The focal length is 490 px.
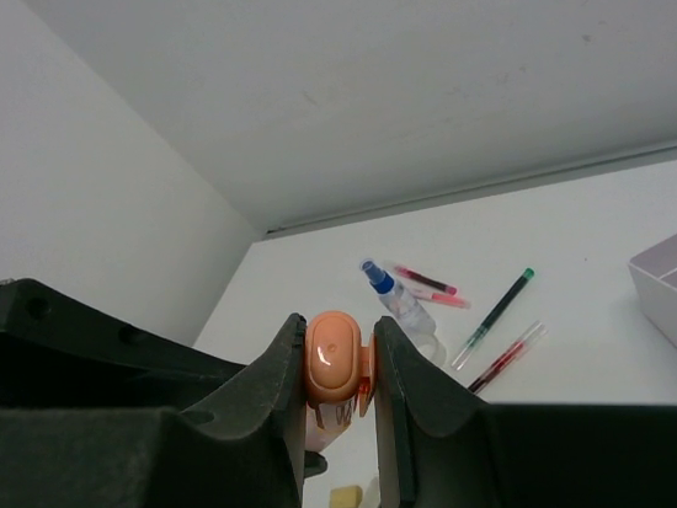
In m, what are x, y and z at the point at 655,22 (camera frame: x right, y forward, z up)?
(0.329, 0.488, 0.240)

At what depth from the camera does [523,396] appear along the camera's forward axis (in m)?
0.450

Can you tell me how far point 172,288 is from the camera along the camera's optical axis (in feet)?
3.168

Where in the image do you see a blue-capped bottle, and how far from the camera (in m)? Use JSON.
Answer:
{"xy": [398, 299], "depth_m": 0.526}

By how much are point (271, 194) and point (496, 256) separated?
1.783 ft

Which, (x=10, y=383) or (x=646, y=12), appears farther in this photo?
(x=646, y=12)

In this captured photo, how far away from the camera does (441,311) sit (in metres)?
0.579

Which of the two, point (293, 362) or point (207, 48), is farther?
point (207, 48)

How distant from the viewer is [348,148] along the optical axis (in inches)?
31.74

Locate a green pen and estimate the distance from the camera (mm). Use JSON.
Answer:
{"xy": [496, 310], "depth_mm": 524}

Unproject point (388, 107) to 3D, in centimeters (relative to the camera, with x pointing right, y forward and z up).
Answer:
(7.3, 70.9, 21.5)

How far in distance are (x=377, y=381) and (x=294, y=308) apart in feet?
2.137

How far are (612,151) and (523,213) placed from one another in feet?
0.458

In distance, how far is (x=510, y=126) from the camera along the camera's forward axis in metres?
0.651

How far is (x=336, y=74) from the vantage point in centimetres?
70.0

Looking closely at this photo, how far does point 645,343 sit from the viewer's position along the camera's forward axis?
16.31 inches

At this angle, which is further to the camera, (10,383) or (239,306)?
(239,306)

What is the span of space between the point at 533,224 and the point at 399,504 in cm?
55.5

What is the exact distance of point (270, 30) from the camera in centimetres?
68.6
